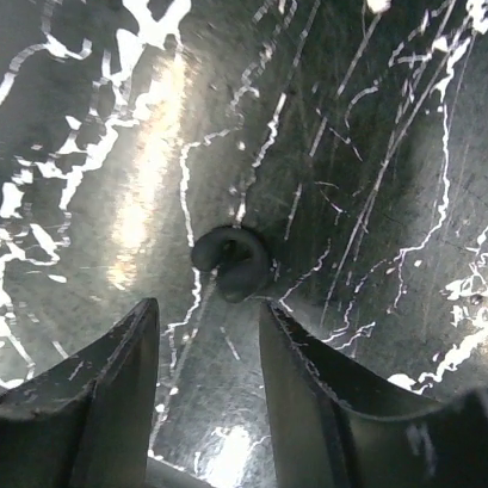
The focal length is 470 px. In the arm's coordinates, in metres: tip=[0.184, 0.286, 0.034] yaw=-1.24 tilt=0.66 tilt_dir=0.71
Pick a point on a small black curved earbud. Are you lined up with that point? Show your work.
Small black curved earbud: pixel (234, 249)
Going straight down, the gripper lands at: (223, 287)
Offset right in the picture ≈ 0.004 m
Offset up in the picture ≈ 0.014 m
Picture right, in the arm's axes = (cos(yaw), sin(yaw)) = (cos(-1.24), sin(-1.24)) = (0.325, -0.946)
Picture up, in the arm's axes = (-sin(yaw), cos(yaw)) = (0.946, 0.325)
Move = offset right × picture right + offset up × picture up = 0.004 × (0.325, -0.946) + 0.014 × (0.946, 0.325) = (0.015, 0.001) m
New position = tip + move = (0.184, 0.286) + (0.015, 0.001) = (0.199, 0.287) m
Distance to move = √(0.015² + 0.001²) = 0.015 m
Lined up (within 0.02 m)? 0.015 < 0.02, so yes
